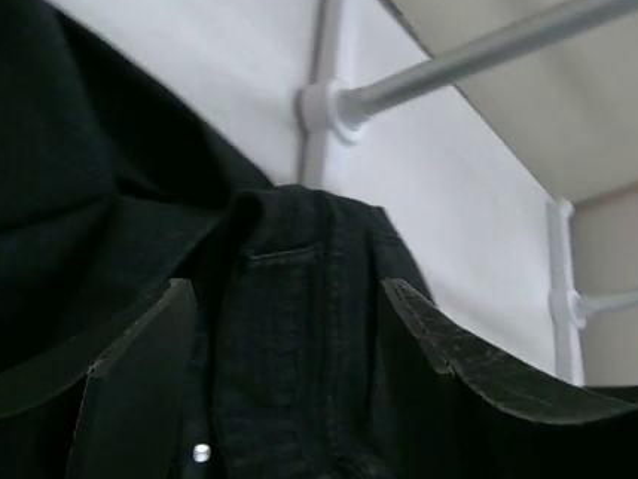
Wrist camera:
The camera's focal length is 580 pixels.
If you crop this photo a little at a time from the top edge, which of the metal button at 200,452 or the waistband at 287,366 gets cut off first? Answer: the waistband
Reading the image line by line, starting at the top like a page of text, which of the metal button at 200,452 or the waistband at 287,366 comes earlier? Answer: the waistband
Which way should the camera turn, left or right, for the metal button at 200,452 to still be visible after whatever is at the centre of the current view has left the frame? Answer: left
